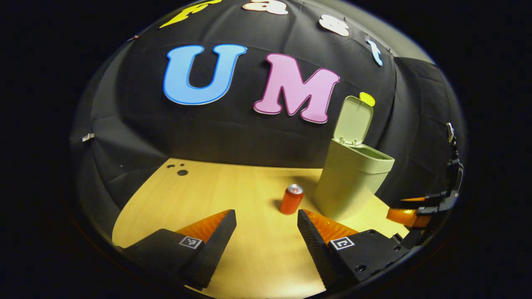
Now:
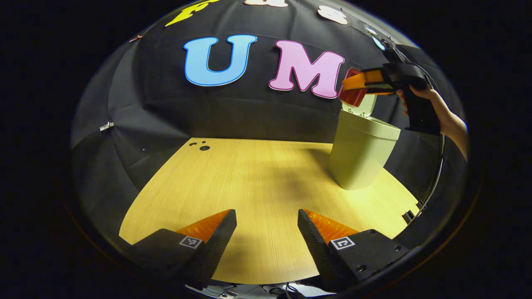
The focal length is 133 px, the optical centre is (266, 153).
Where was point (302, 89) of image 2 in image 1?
[291, 112]
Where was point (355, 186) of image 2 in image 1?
[342, 216]
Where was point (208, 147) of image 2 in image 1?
[187, 171]
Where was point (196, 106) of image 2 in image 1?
[175, 125]
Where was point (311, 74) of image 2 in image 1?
[302, 95]
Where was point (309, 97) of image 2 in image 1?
[297, 122]
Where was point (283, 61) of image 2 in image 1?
[272, 79]
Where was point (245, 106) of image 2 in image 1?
[226, 129]
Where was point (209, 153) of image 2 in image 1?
[188, 177]
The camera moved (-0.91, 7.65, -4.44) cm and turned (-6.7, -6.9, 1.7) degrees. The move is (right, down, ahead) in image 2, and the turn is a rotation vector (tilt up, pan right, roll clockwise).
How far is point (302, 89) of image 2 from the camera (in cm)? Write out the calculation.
Match in image 1: (291, 112)
Lens distortion: too large to triangulate
Estimated depth ≈ 54.3 cm
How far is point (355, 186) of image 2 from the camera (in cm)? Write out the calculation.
Match in image 1: (342, 216)
Lens distortion: too large to triangulate
Estimated depth ≈ 41.1 cm
